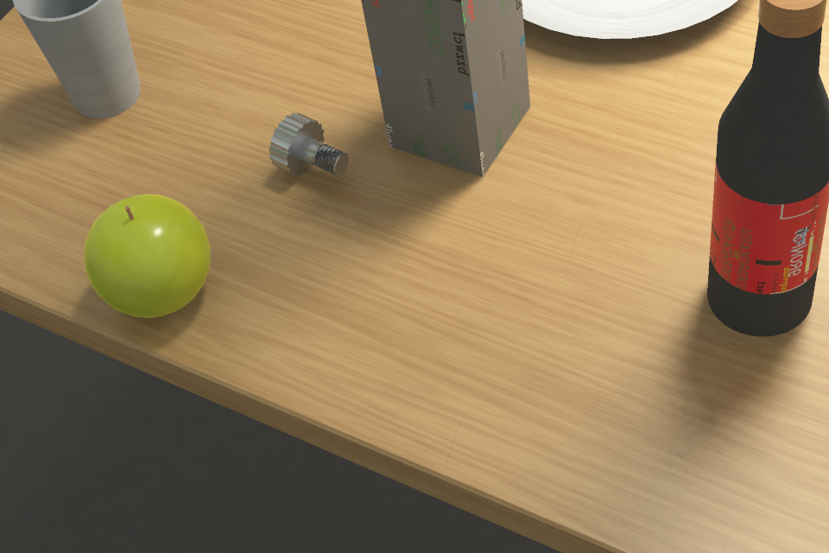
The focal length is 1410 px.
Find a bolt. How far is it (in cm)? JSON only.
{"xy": [304, 147], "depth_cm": 90.9}
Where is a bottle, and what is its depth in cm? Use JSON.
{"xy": [772, 178], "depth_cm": 70.3}
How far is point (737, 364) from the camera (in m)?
0.80
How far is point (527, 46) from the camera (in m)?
0.98
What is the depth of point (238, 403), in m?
0.84
